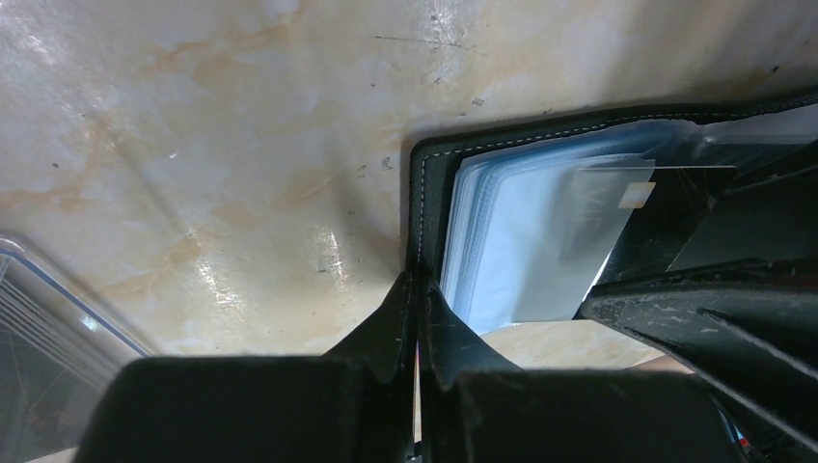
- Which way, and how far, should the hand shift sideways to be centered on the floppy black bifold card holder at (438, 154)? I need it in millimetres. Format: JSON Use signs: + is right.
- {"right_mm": 6}
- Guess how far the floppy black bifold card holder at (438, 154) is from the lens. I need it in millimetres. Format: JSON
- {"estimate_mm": 109}
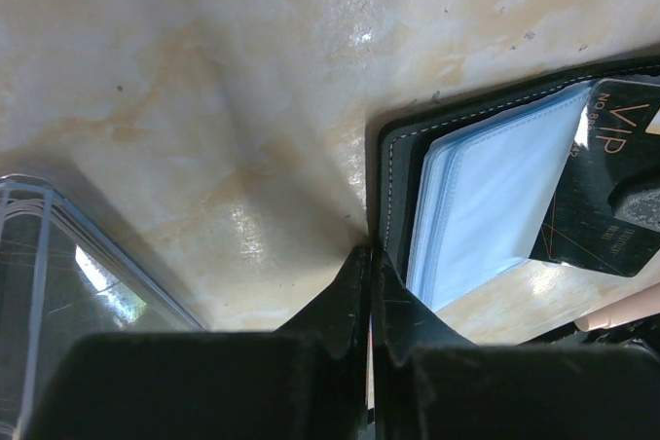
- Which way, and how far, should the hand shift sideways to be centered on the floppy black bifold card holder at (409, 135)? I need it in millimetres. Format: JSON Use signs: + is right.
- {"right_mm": 10}
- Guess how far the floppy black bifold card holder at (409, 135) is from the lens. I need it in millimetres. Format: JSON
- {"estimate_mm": 109}
